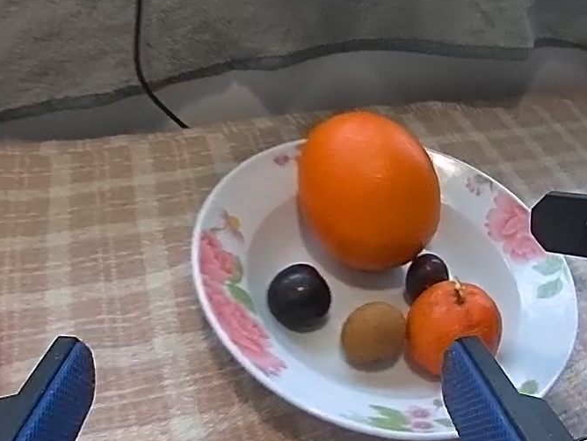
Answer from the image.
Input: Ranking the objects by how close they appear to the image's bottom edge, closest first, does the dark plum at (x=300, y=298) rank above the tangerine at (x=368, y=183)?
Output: yes
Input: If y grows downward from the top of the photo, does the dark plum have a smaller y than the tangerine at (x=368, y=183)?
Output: no
